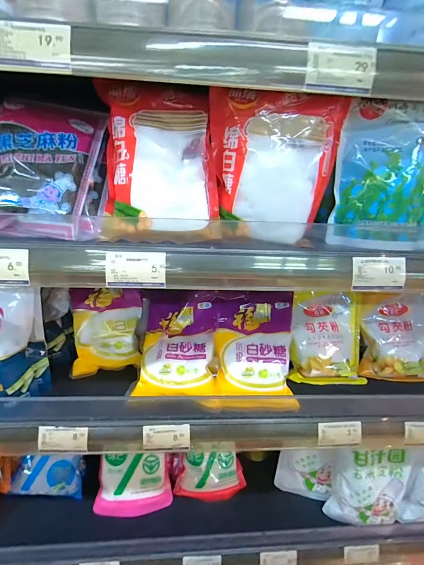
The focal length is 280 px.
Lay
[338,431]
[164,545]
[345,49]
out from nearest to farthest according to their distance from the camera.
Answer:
[345,49] → [338,431] → [164,545]

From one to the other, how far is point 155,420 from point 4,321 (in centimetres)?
24.4

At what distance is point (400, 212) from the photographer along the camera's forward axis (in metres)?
0.33

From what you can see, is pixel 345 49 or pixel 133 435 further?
pixel 133 435

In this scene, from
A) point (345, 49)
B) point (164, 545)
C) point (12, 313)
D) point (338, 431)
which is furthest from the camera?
point (164, 545)

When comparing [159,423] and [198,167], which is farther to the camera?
[159,423]

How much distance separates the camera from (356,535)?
20.45 inches

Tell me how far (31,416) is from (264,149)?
0.46 m

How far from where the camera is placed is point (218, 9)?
0.27m

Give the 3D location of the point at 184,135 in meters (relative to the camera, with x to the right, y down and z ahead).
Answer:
(-0.030, -0.166, 0.316)

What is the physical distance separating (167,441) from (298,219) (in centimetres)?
34.9

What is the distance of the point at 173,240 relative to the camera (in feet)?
1.07

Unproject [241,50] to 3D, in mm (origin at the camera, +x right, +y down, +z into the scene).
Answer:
(29, -227, 274)

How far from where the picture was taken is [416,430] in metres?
0.43

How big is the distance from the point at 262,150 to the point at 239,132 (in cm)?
3.2

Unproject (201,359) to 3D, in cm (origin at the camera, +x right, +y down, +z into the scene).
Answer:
(-1.7, 11.8, 43.4)

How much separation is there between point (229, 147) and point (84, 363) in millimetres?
421

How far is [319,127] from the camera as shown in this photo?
295mm

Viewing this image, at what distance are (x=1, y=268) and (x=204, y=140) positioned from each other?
0.26 meters

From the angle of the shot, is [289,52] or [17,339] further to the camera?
[17,339]

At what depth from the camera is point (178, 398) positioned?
0.41m

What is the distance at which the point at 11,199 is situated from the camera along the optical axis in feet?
0.99

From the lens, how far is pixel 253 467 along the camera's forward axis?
613mm
